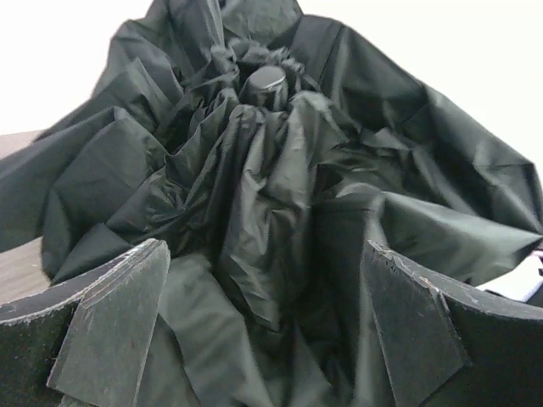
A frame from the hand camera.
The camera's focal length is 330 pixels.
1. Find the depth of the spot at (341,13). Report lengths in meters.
Estimated at 0.728 meters.
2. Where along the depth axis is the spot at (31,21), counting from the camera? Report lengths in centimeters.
52.1 centimeters from the camera.
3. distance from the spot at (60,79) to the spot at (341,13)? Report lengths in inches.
23.5 inches
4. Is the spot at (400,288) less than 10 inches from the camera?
yes
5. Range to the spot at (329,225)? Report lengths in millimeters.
Somewhere near 218 millimeters.
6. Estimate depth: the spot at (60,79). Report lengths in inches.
Depth: 25.1 inches.
